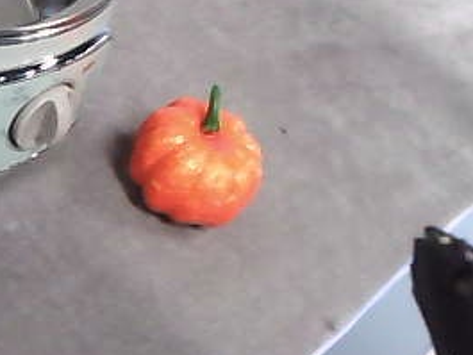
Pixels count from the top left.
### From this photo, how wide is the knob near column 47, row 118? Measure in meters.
0.039

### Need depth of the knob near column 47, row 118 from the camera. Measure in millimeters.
397

